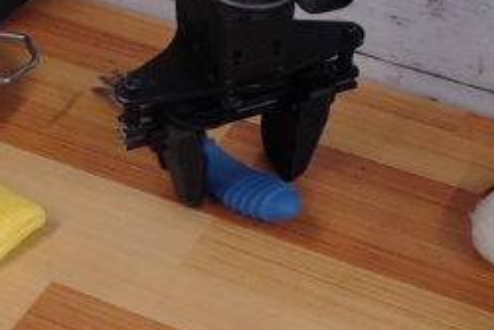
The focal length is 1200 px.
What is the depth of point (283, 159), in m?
0.51
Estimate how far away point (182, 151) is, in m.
0.46
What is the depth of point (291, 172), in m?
0.51
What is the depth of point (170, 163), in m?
0.47
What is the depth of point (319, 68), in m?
0.48
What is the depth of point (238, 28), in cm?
43.0
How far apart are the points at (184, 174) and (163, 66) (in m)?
0.05
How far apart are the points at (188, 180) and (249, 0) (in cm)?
9.2
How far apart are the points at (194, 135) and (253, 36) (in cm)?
4.7
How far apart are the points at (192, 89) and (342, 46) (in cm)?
6.5
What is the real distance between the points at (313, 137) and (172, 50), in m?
0.07
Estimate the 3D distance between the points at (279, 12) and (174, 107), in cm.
5.6
